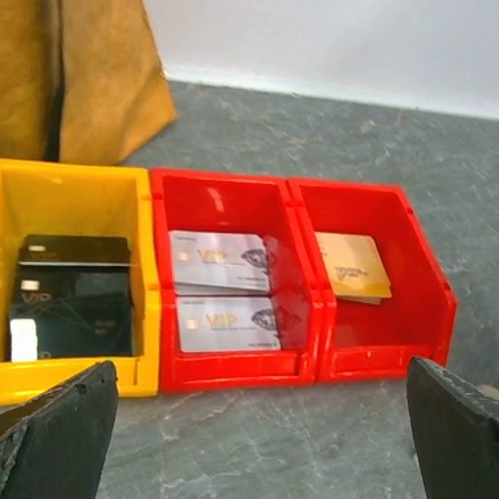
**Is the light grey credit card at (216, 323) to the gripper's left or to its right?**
left

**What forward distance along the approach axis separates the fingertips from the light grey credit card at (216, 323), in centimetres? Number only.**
19.4

